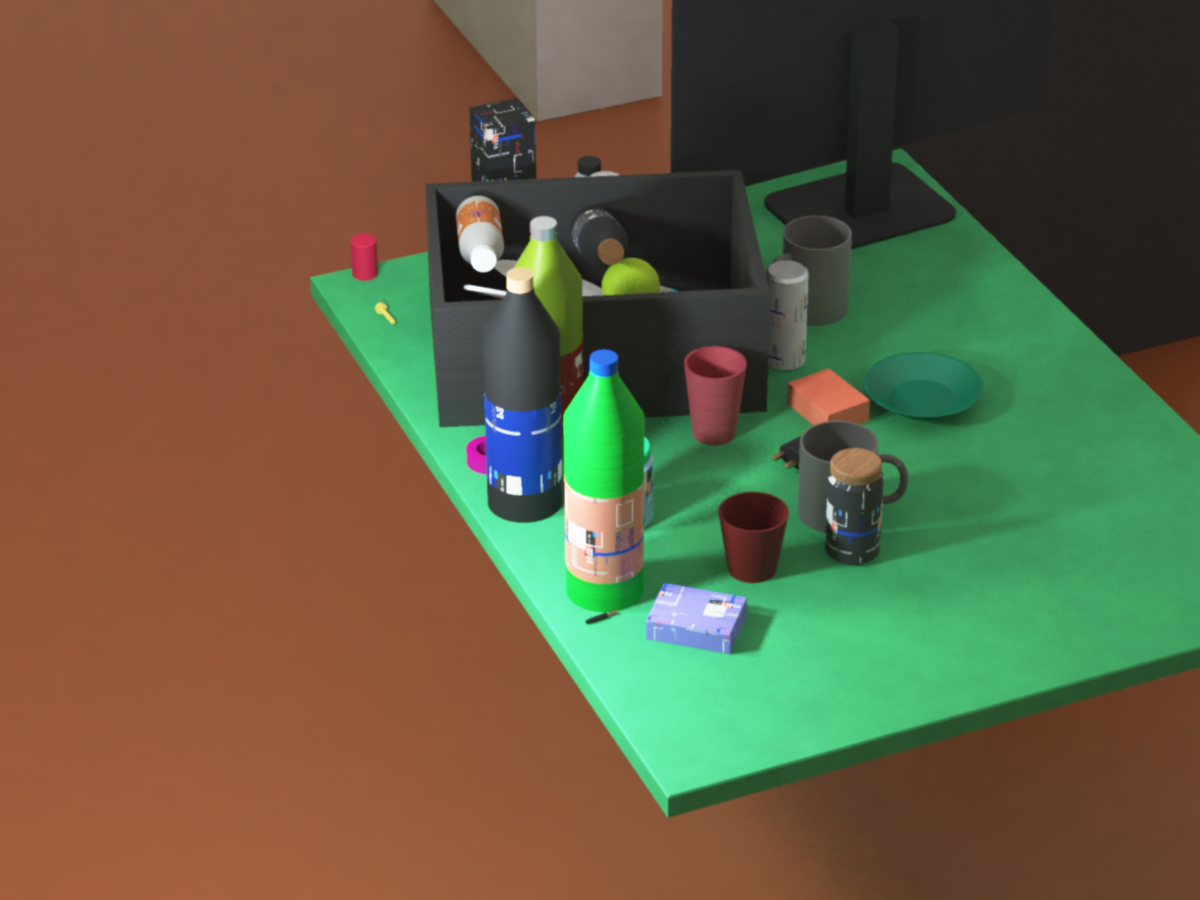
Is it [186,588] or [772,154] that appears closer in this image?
[772,154]

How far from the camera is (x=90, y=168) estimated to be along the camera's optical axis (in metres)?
6.060

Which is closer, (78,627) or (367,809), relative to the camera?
(367,809)

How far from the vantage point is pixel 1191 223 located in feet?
17.803

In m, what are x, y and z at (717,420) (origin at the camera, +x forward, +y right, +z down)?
(3.997, 0.140, -0.035)

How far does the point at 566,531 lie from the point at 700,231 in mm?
678

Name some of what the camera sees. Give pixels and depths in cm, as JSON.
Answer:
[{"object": "can", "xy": [787, 315], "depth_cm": 410.7}, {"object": "block", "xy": [827, 399], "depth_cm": 404.9}]

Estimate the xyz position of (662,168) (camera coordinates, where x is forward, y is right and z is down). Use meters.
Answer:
(6.050, 0.113, -0.509)

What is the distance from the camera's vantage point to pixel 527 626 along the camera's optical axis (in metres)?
4.914

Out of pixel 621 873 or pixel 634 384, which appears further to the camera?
pixel 621 873

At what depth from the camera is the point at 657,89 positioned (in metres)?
6.262

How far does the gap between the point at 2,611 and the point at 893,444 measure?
1566 mm

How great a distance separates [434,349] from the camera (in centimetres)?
412.9

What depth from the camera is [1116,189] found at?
5324 millimetres

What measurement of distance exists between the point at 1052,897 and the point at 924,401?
754 millimetres

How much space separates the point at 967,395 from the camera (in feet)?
13.416

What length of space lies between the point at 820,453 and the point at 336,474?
1.497m

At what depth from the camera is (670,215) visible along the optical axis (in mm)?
4251
